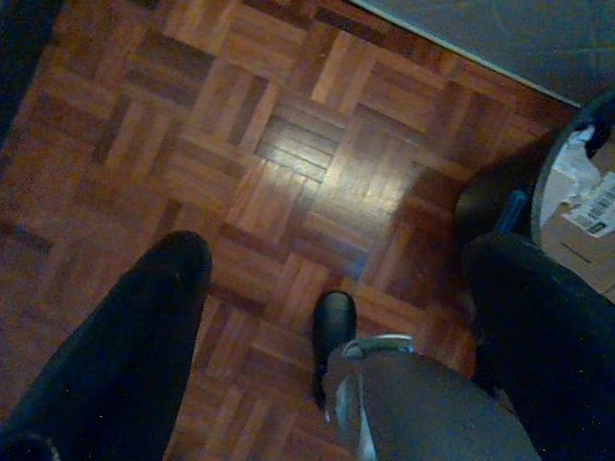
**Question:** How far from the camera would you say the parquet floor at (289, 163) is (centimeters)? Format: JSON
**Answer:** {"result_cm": 63.4}

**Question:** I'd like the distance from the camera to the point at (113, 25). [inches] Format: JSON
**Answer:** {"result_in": 24.4}

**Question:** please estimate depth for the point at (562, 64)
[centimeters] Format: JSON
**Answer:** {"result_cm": 55.4}

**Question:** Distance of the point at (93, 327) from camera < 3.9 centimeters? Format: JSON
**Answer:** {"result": false}

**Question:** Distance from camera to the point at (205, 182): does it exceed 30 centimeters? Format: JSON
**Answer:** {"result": true}

